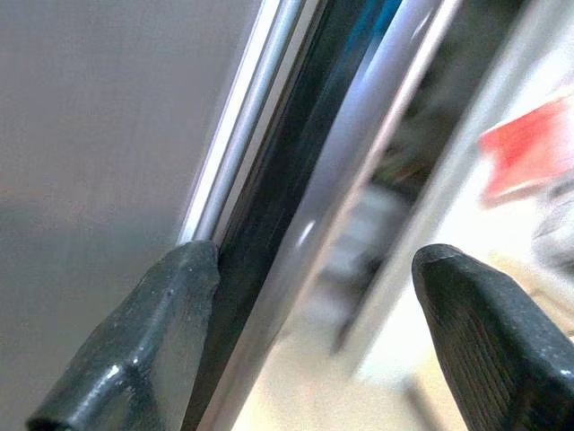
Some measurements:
Please tell me the depth of the spot at (169, 269) as seen from the camera. (in centimeters) Round it. Answer: Roughly 7 cm.
What's the distance from my viewpoint to the spot at (447, 248) in centimeters? Round it. Answer: Its depth is about 9 cm.
How far from the camera would you say the spot at (213, 241) is in centimeters? Round it. Answer: Looks like 10 cm.
How far does the camera sit from the spot at (204, 179) in centimeters? Round it. Answer: The spot at (204, 179) sits about 10 cm away.
Camera-to-spot at (260, 326) range in centimeters? Round it. Answer: It's roughly 11 cm from the lens.
Report the point-to-point distance between the spot at (472, 273) and the spot at (260, 326). (in centimeters) Round it. Answer: Just about 6 cm.
